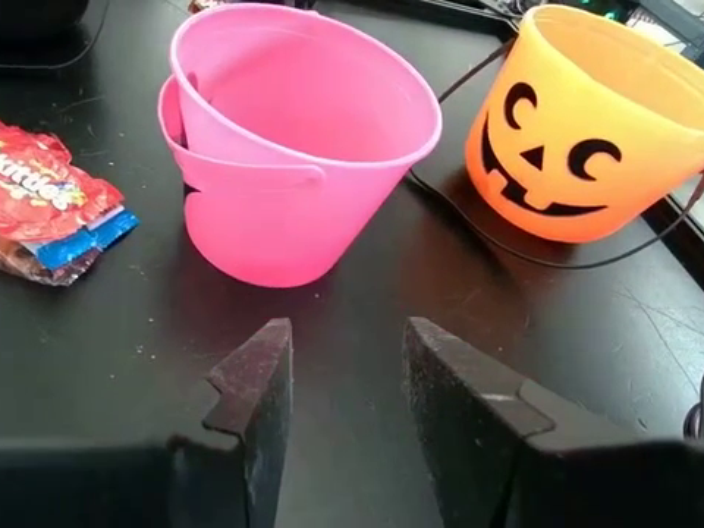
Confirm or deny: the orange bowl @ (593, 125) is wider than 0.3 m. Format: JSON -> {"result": false}
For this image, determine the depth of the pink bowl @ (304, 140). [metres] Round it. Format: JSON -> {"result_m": 0.34}
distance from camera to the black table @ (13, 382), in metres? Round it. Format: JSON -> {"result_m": 0.22}
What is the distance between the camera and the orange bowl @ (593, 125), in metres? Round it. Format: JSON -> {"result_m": 0.31}
